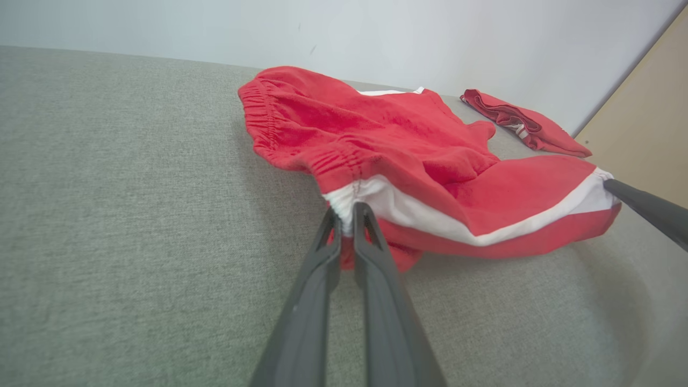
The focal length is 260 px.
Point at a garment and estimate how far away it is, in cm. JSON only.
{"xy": [479, 200], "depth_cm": 20.7}
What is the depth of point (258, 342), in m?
0.123
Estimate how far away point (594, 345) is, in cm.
18.8
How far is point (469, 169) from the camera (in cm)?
21.0
